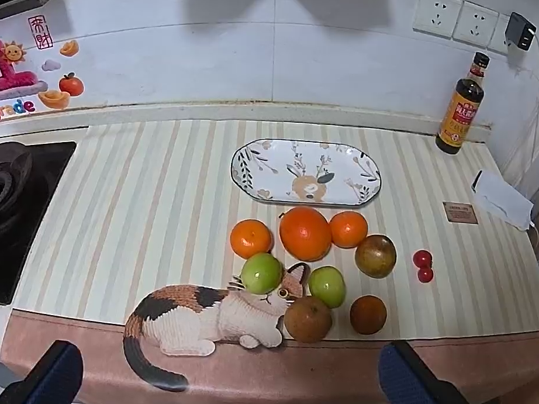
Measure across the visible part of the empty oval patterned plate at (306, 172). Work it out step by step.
Actual span ≈ 28.7 cm
Opposite edges: (229, 168), (382, 179)
Apparent span = √((382 − 229)² + (179 − 168)²) = 153 px
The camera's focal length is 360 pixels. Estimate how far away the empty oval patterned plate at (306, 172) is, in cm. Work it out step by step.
Depth = focal length × actual span ÷ apparent span = 360 × 28.7 ÷ 153 = 67.5 cm
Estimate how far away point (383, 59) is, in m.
0.605
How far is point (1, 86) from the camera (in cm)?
69.0
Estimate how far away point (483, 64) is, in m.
0.507
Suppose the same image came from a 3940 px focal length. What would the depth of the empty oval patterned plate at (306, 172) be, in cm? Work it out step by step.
Depth = focal length × actual span ÷ apparent span = 3940 × 28.7 ÷ 153 = 739.1 cm
